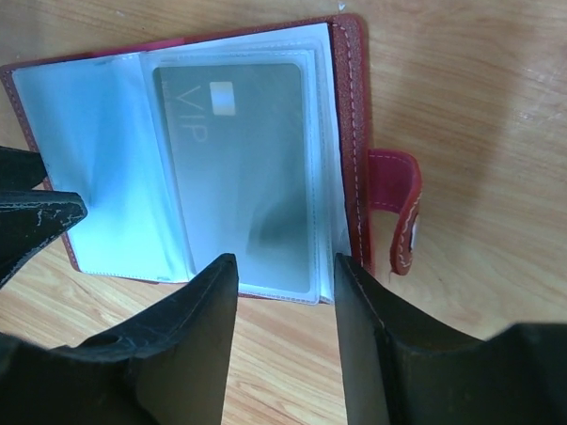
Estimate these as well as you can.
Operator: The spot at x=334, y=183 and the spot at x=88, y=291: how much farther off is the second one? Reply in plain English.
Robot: 9.3 centimetres.
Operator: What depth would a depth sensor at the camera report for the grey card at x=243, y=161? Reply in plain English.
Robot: Maybe 14.1 centimetres.
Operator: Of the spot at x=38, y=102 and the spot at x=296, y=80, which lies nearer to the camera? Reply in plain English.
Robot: The spot at x=296, y=80, it seems.
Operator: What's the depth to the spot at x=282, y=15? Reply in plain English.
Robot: It's roughly 12.4 centimetres from the lens.
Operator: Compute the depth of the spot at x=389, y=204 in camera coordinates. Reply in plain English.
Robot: 13.5 centimetres from the camera.
